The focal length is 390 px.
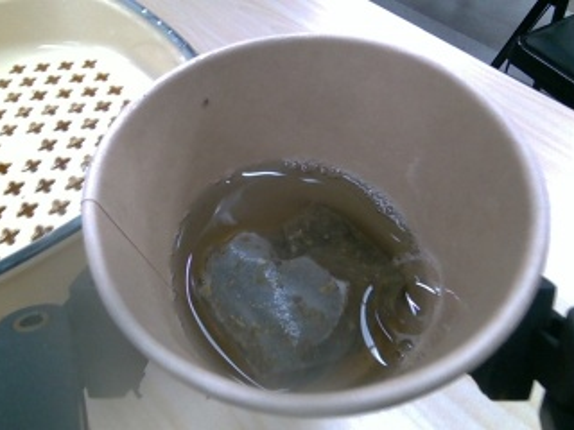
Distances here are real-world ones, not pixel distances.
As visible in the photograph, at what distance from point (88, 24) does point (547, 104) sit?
34.5 centimetres

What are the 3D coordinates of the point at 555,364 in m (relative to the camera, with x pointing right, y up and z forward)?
(0.045, -0.025, 0.069)

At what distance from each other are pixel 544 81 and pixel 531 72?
0.036 m

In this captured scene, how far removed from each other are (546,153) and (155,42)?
0.288 metres

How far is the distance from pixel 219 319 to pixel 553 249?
0.812 ft

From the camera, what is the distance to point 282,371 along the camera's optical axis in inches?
3.44

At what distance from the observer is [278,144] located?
116 mm

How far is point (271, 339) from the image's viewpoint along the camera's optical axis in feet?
0.294

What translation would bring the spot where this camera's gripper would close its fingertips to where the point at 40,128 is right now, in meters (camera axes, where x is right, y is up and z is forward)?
(-0.102, 0.042, 0.040)

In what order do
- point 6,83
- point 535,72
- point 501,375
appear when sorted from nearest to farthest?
point 501,375, point 6,83, point 535,72

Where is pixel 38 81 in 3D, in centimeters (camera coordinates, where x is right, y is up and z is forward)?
(-11.3, 6.1, 16.9)

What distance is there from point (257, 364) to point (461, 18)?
1889mm

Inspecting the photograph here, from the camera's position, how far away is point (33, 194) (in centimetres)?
13.4

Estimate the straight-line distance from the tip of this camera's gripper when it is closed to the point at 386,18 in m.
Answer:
0.366

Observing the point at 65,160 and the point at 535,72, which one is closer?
the point at 65,160

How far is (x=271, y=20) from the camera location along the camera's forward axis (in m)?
0.388

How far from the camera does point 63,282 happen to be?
107 millimetres

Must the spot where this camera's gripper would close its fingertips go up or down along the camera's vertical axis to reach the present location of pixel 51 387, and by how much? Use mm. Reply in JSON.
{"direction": "down", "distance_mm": 17}

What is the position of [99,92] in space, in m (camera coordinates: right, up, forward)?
(-0.083, 0.054, 0.166)

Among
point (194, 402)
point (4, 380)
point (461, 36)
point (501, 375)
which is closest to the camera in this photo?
point (4, 380)

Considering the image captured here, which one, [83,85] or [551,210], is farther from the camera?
[551,210]

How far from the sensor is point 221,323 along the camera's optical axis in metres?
0.092

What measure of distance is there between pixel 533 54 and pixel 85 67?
0.880 meters

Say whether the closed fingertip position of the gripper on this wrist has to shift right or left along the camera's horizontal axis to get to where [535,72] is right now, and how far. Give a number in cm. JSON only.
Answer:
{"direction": "right", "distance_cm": 49.2}

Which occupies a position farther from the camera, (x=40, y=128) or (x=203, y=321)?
(x=40, y=128)

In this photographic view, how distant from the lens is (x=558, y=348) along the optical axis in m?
0.068

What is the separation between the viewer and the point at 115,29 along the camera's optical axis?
0.171 m
